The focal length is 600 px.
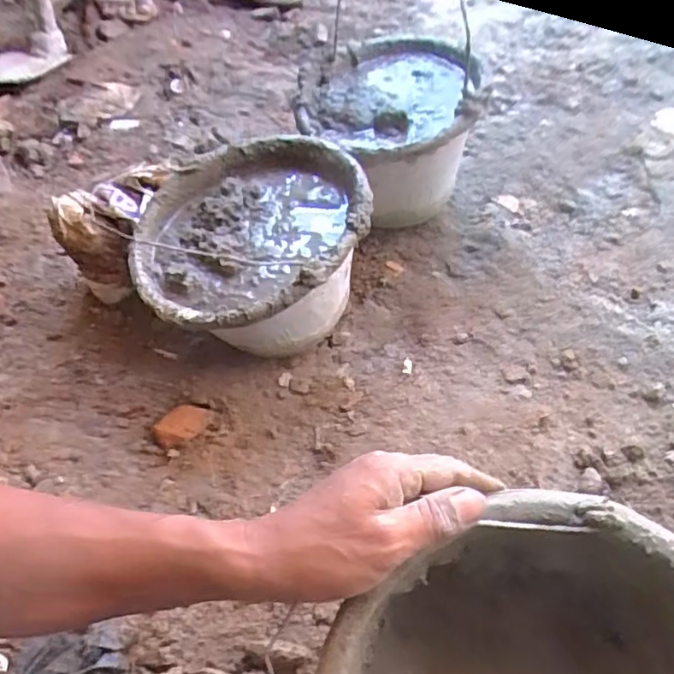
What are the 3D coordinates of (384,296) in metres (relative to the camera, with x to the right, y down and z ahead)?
(0.057, -0.049, 0.719)

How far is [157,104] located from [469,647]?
3.188 feet

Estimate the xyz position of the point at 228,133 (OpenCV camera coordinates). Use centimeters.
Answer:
(-18.5, -34.7, 102.2)

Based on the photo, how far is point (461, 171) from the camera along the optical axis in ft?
2.73

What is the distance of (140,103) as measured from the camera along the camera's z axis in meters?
1.02

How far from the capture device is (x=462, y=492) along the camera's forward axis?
315 millimetres

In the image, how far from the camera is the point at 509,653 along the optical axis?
419mm

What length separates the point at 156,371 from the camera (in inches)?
26.52

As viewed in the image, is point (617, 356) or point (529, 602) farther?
point (617, 356)

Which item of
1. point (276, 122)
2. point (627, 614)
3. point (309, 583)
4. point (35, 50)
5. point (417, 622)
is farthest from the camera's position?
point (35, 50)

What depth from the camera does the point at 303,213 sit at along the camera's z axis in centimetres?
61.1

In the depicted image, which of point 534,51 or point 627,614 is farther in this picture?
point 534,51

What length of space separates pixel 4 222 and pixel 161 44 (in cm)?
58.2

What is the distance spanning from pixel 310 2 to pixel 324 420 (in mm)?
1040

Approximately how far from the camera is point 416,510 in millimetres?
304

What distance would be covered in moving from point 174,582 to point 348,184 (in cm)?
43.1

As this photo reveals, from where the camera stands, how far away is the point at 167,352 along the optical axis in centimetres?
69.5

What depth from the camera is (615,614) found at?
0.40m

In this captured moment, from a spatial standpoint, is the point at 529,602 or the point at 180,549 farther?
the point at 529,602

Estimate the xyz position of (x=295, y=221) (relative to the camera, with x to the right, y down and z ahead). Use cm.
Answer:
(-4.2, -11.6, 60.4)

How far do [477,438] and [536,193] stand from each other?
406 millimetres

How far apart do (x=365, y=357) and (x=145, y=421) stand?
9.86 inches

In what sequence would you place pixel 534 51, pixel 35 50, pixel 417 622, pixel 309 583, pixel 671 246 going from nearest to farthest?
pixel 309 583, pixel 417 622, pixel 671 246, pixel 534 51, pixel 35 50
